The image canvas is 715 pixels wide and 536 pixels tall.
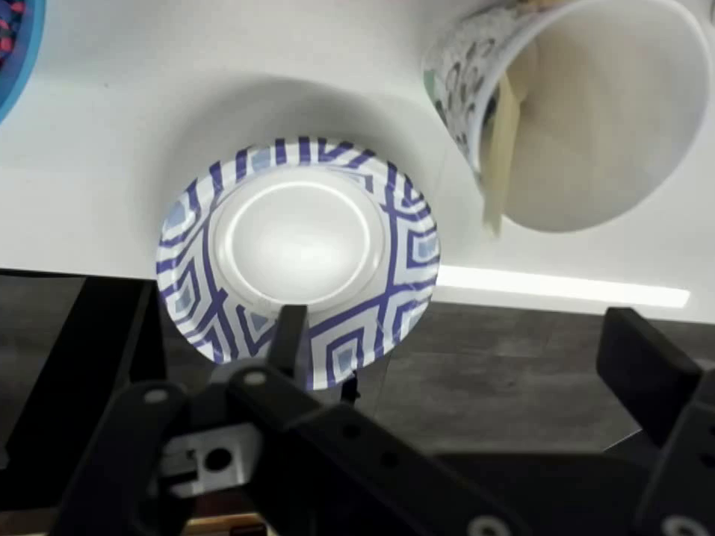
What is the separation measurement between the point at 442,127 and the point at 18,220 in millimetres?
235

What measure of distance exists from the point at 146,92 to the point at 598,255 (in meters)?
0.300

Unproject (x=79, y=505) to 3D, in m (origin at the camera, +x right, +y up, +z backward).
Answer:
(-0.040, -0.034, -0.079)

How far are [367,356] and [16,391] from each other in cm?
147.8

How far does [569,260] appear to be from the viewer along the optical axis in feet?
1.229

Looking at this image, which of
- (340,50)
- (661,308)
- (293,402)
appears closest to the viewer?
(293,402)

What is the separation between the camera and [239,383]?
0.364 ft

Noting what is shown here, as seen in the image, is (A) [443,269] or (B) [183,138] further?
(A) [443,269]

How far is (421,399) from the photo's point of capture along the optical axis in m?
1.745

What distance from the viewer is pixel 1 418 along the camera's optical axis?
148.9cm

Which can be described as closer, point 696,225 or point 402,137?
point 402,137

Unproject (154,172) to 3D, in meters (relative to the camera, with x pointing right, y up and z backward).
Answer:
(-0.108, 0.051, -0.291)

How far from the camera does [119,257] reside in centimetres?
31.1

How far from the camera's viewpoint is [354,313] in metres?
0.325

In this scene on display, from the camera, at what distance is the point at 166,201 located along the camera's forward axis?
0.984 feet

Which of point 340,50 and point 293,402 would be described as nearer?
point 293,402

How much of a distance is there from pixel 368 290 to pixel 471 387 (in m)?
1.524

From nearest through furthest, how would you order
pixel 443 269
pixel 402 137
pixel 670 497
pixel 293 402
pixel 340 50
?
1. pixel 670 497
2. pixel 293 402
3. pixel 340 50
4. pixel 402 137
5. pixel 443 269

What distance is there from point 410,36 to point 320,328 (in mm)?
168

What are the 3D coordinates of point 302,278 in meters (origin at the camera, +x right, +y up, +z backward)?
(-0.033, -0.007, -0.327)

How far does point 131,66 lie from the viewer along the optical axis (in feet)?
0.864

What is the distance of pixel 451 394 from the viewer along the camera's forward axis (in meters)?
1.757

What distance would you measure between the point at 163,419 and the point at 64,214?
0.775 ft
